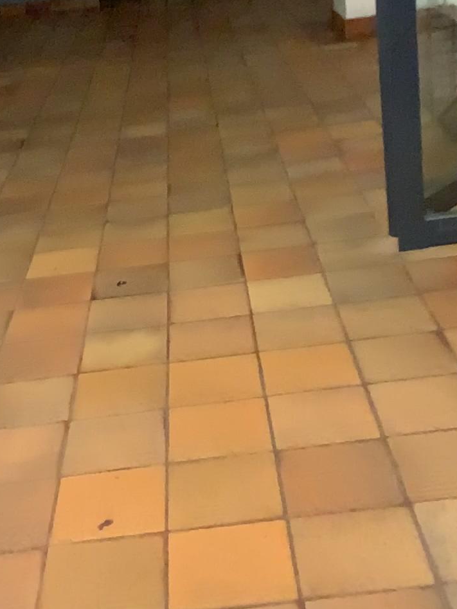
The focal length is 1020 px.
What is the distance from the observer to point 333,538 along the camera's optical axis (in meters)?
2.09

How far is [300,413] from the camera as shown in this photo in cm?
254

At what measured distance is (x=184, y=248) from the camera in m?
3.62

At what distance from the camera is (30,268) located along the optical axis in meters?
3.60

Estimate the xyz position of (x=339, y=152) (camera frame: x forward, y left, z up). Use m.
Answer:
(4.45, -0.48, 0.67)

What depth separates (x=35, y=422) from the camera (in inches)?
104

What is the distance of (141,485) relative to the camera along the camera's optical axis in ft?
7.65

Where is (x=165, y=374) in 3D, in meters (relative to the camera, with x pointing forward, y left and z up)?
(2.80, 0.17, -0.19)

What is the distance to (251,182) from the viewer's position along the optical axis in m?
4.22

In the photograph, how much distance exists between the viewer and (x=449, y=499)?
7.09ft

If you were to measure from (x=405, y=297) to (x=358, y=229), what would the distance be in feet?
2.00

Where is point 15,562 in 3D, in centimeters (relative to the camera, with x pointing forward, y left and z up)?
(213, 44, -53)

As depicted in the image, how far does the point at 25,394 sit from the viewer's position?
9.12 ft
